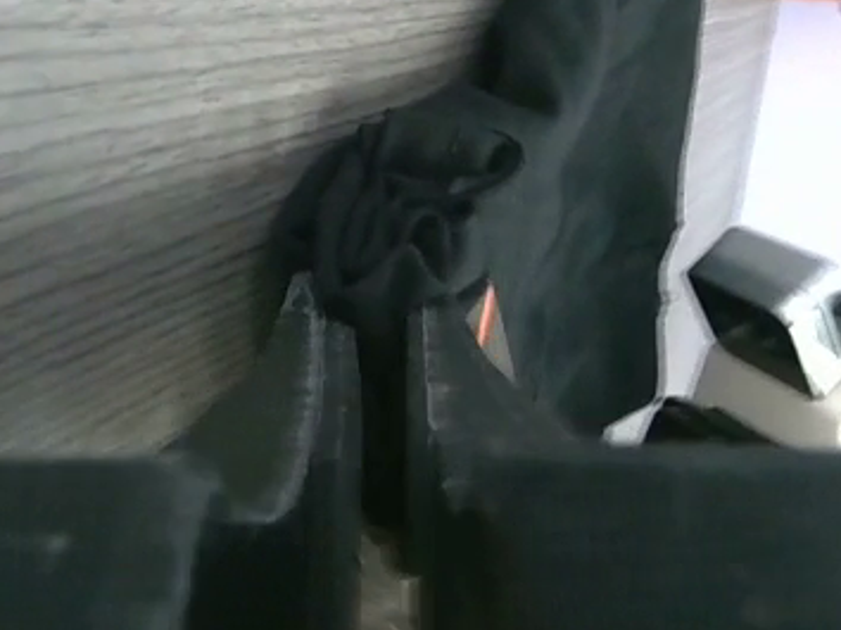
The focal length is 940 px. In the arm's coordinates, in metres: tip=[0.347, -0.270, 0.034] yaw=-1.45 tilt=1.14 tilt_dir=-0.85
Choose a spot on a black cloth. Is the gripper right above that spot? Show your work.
Black cloth: pixel (528, 181)
Going straight down, the gripper lands at: (268, 274)
Gap right in the image ≈ 0.067 m
Gap up in the image ≈ 0.000 m
Image right, in the arm's axes = (cos(yaw), sin(yaw)) = (cos(-1.45), sin(-1.45)) = (0.121, -0.993)
Image up, in the arm's axes = (-sin(yaw), cos(yaw)) = (0.993, 0.121)
Move = gap right × image right + gap up × image up = 0.067 × (0.121, -0.993) + 0.000 × (0.993, 0.121) = (0.008, -0.067) m
New position = tip + move = (0.347, -0.270) + (0.008, -0.067) = (0.355, -0.337) m
Distance to move = √(0.008² + (-0.067)²) = 0.067 m
Lined up (within 0.02 m)? 0.067 ≥ 0.02, so no
